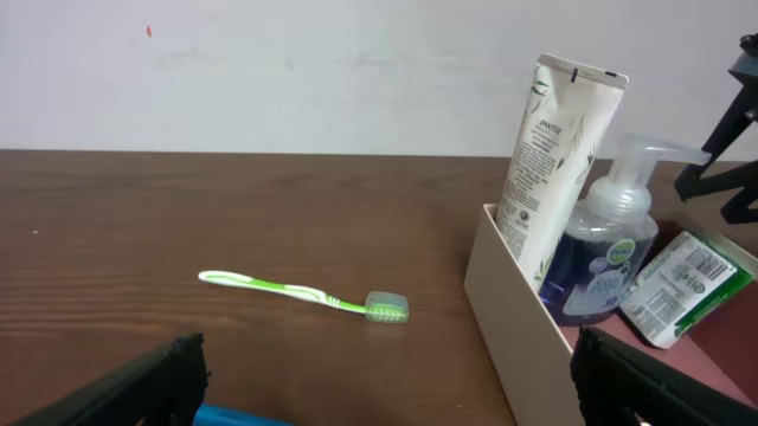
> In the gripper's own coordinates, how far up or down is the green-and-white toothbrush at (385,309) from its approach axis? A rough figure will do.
down 14 cm
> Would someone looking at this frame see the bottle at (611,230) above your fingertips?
yes
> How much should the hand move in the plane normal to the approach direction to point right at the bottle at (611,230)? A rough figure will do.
right 17 cm; down 6 cm
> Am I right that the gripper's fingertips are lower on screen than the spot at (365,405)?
no
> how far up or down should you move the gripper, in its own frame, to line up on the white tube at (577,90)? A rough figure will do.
up 4 cm
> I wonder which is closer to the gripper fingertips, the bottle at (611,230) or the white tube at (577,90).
the white tube
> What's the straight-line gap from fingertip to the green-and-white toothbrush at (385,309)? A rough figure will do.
roughly 23 cm
